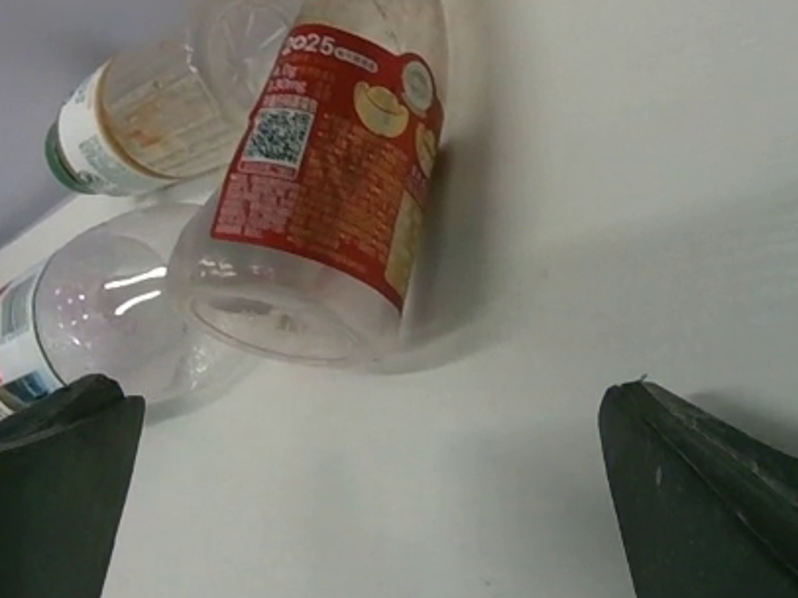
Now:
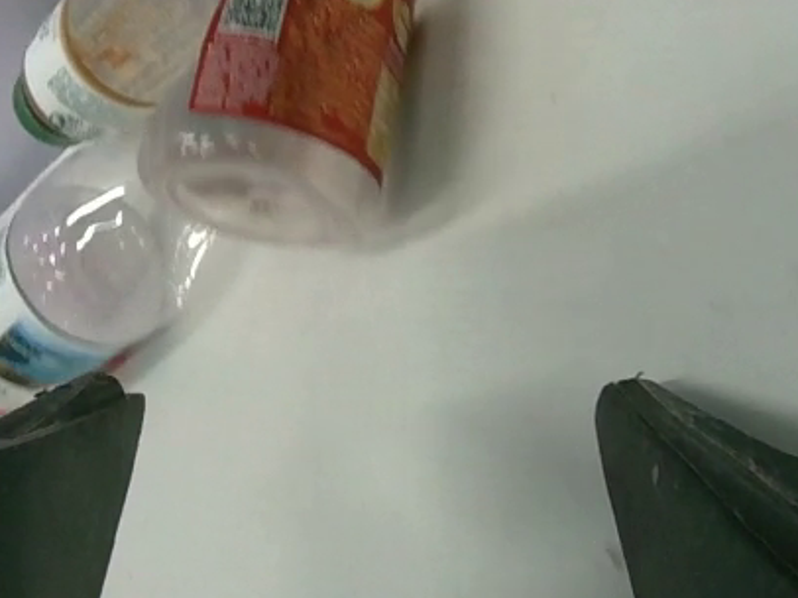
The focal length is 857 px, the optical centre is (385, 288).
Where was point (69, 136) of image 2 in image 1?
[96, 191]
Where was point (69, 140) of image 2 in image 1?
[96, 193]
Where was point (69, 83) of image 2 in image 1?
[99, 150]
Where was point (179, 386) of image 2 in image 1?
[190, 441]
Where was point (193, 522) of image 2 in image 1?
[189, 579]
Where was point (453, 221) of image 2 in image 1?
[456, 341]
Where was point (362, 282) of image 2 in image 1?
[367, 380]
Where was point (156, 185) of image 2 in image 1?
[176, 293]
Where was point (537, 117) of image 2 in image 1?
[543, 257]
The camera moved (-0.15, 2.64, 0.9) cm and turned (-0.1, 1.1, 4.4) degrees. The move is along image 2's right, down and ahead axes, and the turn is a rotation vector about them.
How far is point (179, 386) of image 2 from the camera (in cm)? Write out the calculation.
In image 1: (190, 441)
Lens distortion: small
Without the rotation = (190, 441) rotated by (0.1, -1.1, -4.4) degrees = (185, 455)
Disparity in y = 455 − 386 = 69 px
Pixels from centre = 455 − 288 = 167 px
Depth = (focal length × move down − pixels from centre × move ahead) / disparity = (857 × 2.64 − 167 × 0.9) / 69 = (2262.48 − 150.3) / 69 = 2112.18 / 69 = 30.6 cm
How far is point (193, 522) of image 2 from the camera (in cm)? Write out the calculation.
In image 1: (189, 579)
Lens distortion: small
Without the rotation = (189, 579) rotated by (0.1, -1.1, -4.4) degrees = (195, 593)
Disparity in y = 593 − 522 = 71 px
Pixels from centre = 593 − 288 = 305 px
Depth = (focal length × move down − pixels from centre × move ahead) / disparity = (857 × 2.64 − 305 × 0.9) / 71 = (2262.48 − 274.5) / 71 = 1987.98 / 71 = 28.0 cm
